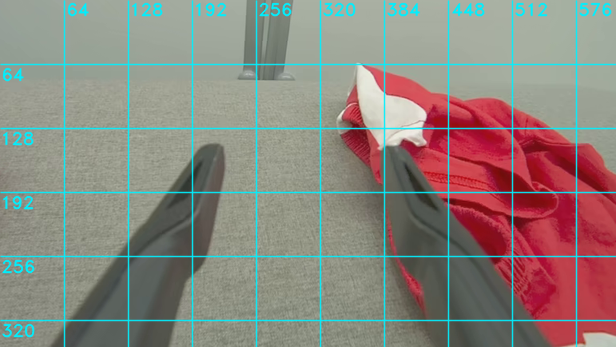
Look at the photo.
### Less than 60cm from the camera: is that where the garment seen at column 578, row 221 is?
yes

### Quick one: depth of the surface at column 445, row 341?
approx. 7.2cm

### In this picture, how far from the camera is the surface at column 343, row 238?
approx. 24.1cm

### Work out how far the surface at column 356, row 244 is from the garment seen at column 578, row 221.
approx. 15.0cm

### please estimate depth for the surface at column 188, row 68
approx. 67.6cm

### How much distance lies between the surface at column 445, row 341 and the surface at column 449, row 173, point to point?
approx. 18.7cm

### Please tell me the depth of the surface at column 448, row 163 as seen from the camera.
approx. 25.3cm

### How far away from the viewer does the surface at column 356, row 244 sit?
approx. 24.0cm

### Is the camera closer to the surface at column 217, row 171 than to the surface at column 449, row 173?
yes

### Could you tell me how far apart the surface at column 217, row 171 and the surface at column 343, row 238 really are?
approx. 15.5cm

